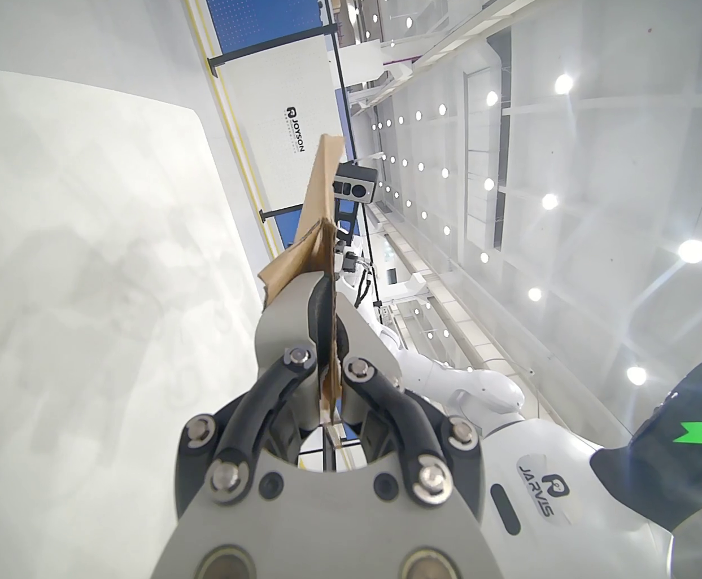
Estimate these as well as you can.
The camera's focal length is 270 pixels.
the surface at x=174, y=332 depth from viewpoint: 328 mm
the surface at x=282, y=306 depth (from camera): 103 mm
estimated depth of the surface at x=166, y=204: 357 mm
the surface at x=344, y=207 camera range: 399 mm
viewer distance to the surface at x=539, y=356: 4222 mm
